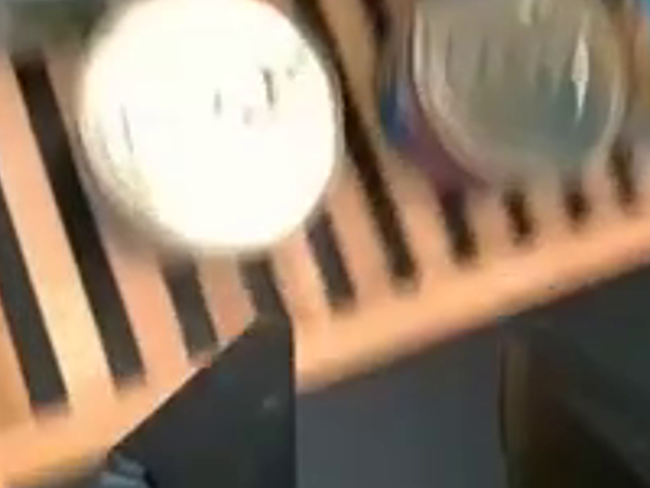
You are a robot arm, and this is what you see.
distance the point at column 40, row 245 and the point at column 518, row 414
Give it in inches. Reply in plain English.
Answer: The real-world distance between the point at column 40, row 245 and the point at column 518, row 414 is approximately 11.0 in.
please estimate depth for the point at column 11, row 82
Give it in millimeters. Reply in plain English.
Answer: Seen from the camera, the point at column 11, row 82 lies at a depth of 360 mm.
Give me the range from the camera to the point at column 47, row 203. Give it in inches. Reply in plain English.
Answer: Measured from the camera, the point at column 47, row 203 is 14.0 in away.
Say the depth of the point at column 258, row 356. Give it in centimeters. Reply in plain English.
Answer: Seen from the camera, the point at column 258, row 356 lies at a depth of 9.4 cm.
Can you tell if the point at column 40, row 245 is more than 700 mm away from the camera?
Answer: no
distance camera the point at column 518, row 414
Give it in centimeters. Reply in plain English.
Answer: The point at column 518, row 414 lies at roughly 9.6 cm from the camera.
